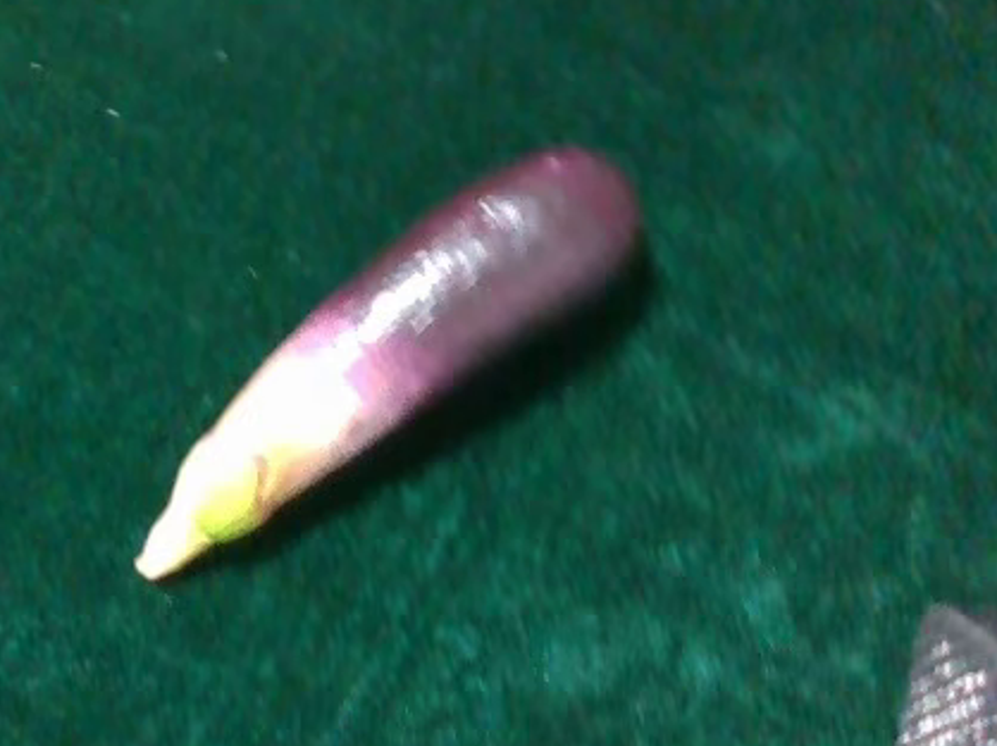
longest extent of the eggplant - 15.2 cm
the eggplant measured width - 4.0 cm
